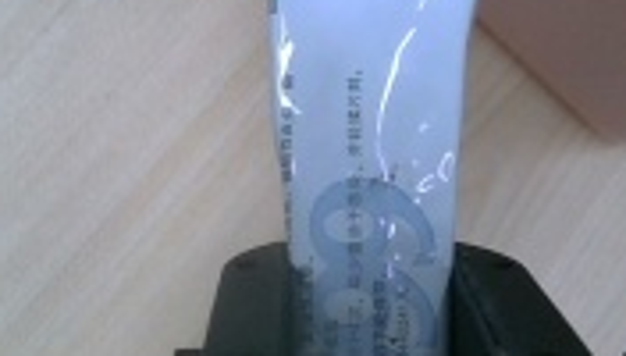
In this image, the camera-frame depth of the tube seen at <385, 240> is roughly 97 mm.
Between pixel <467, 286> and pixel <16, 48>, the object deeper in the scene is pixel <16, 48>.
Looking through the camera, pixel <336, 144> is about 97 mm away.
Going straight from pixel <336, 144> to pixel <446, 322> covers 27 mm.
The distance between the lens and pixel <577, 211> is 239 mm.
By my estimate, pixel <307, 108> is 96 mm from the camera.
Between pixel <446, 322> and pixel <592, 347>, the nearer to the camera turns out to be pixel <446, 322>.
